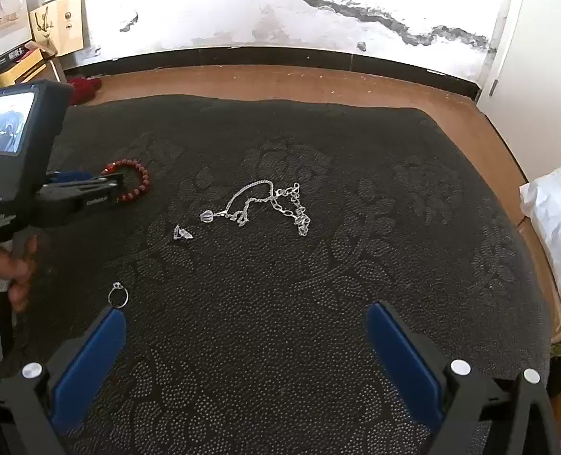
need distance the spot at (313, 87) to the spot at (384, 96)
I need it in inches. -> Around 13.8 inches
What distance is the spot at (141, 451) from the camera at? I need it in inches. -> Around 5.7 inches
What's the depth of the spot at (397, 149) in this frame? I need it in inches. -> Around 13.2 inches
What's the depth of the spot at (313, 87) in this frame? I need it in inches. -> Around 49.8 inches
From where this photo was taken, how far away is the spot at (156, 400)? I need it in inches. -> Around 6.7 inches
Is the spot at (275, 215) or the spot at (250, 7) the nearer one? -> The spot at (275, 215)
